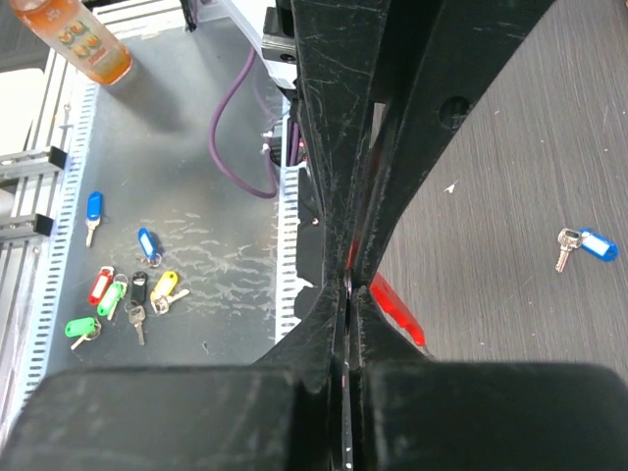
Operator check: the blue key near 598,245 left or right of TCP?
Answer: Right, no doubt.
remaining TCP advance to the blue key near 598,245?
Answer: 0.215 m forward.
